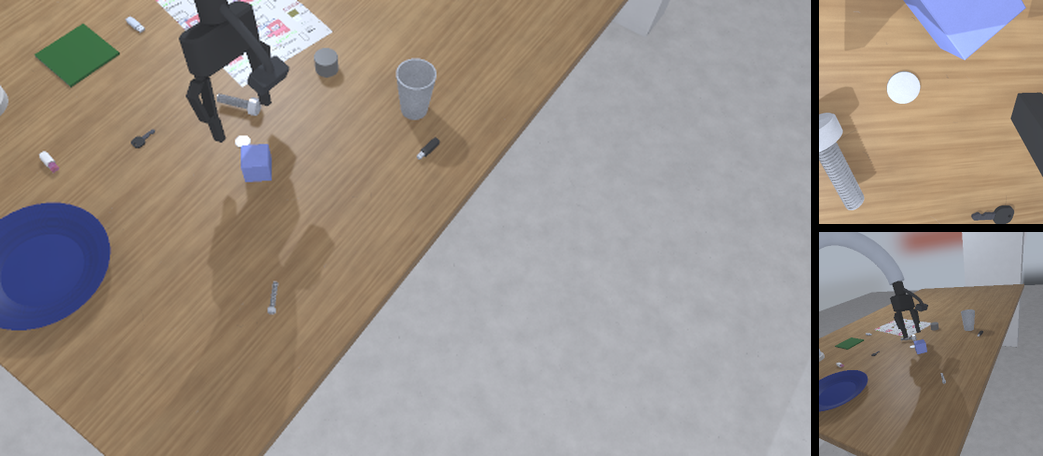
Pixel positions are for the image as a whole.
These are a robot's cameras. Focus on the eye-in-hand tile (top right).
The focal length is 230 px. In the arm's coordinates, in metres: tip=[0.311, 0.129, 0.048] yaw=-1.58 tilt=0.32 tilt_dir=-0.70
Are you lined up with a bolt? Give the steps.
Bolt: pixel (833, 158)
Where the gripper would land: (895, 76)
Offset right in the image ≈ -0.049 m
Offset up in the image ≈ -0.050 m
Image right, in the arm's axes = (cos(yaw), sin(yaw)) = (cos(-1.58), sin(-1.58)) = (-0.009, -1.000)
Image up, in the arm's axes = (-sin(yaw), cos(yaw)) = (1.000, -0.009)
Move = offset right × image right + offset up × image up = -0.049 × (-0.009, -1.000) + (-0.050) × (1.000, -0.009) = (-0.050, 0.049) m
New position = tip + move = (0.311, 0.129) + (-0.050, 0.049) = (0.261, 0.178) m
Distance to move = √((-0.050)² + 0.049²) = 0.070 m
Lined up (within 0.02 m)? 0.070 ≥ 0.02, so no
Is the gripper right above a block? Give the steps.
Block: pixel (966, 0)
Where the gripper would land: (895, 76)
Offset right in the image ≈ 0.033 m
Offset up in the image ≈ 0.051 m
Image right, in the arm's axes = (cos(yaw), sin(yaw)) = (cos(-1.58), sin(-1.58)) = (-0.009, -1.000)
Image up, in the arm's axes = (-sin(yaw), cos(yaw)) = (1.000, -0.009)
Move = offset right × image right + offset up × image up = 0.033 × (-0.009, -1.000) + 0.051 × (1.000, -0.009) = (0.051, -0.033) m
New position = tip + move = (0.311, 0.129) + (0.051, -0.033) = (0.362, 0.096) m
Distance to move = √(0.051² + (-0.033)²) = 0.061 m
Lined up (within 0.02 m)? 0.061 ≥ 0.02, so no
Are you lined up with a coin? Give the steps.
Coin: pixel (903, 87)
Where the gripper would land: (895, 76)
Offset right in the image ≈ 0.005 m
Offset up in the image ≈ -0.009 m
Image right, in the arm's axes = (cos(yaw), sin(yaw)) = (cos(-1.58), sin(-1.58)) = (-0.009, -1.000)
Image up, in the arm's axes = (-sin(yaw), cos(yaw)) = (1.000, -0.009)
Move = offset right × image right + offset up × image up = 0.005 × (-0.009, -1.000) + (-0.009) × (1.000, -0.009) = (-0.009, -0.005) m
New position = tip + move = (0.311, 0.129) + (-0.009, -0.005) = (0.302, 0.124) m
Distance to move = √((-0.009)² + (-0.005)²) = 0.010 m
Lined up (within 0.02 m)? 0.010 < 0.02, so yes
